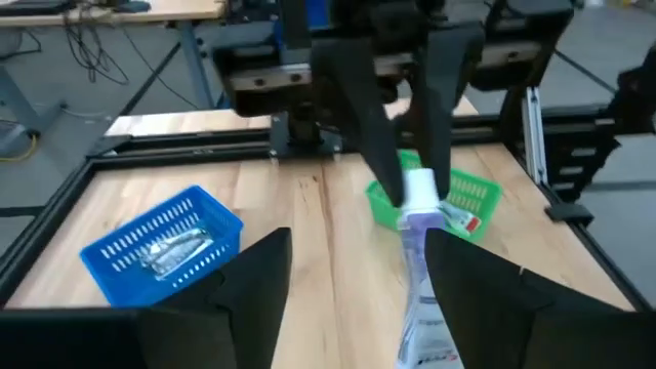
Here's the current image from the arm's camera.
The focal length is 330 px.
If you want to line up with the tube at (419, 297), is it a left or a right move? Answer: right
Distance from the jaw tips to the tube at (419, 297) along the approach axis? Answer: 0.013 m
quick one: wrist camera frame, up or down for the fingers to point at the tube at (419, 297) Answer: down
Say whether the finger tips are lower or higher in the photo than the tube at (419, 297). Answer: higher
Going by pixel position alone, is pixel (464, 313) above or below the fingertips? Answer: below
